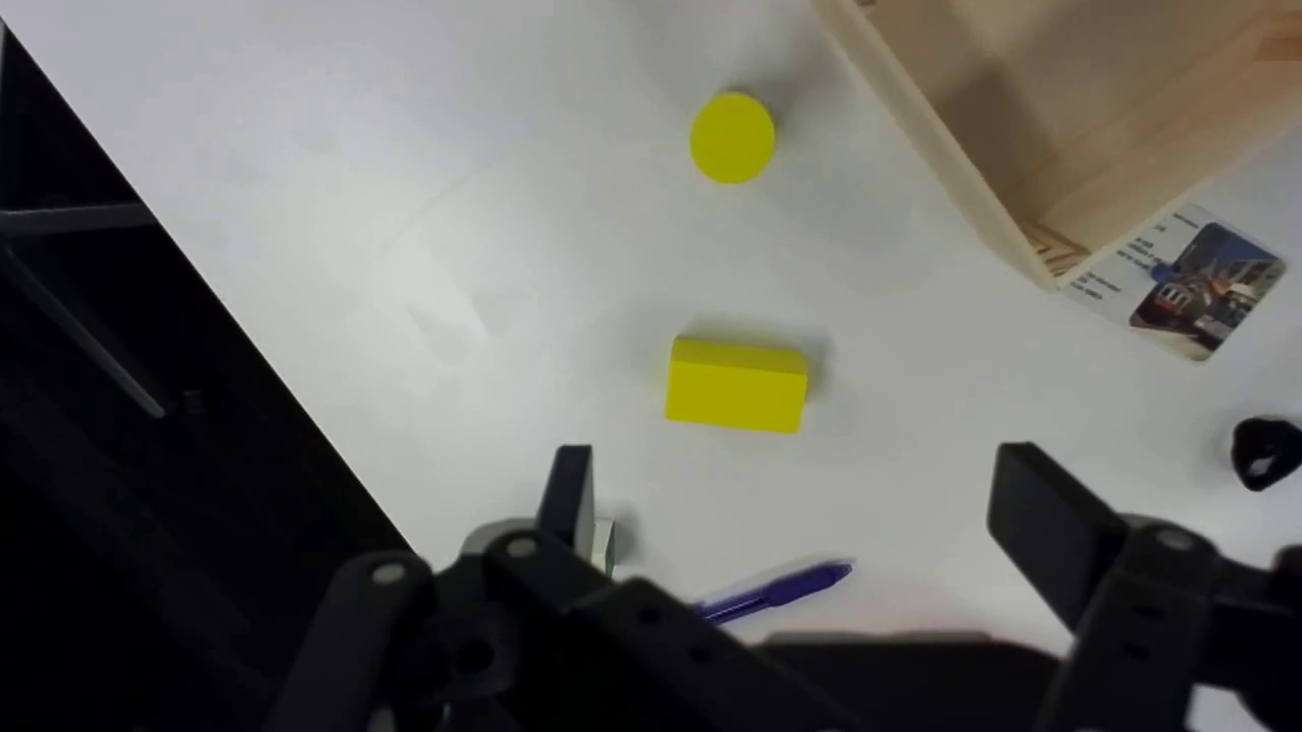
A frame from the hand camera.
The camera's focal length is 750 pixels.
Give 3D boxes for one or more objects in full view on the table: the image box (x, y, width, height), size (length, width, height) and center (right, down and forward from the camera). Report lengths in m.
yellow rectangular block: [665, 338, 143, 95], [0.058, 0.031, 0.029], [0.038, 0.006, 0.333] m

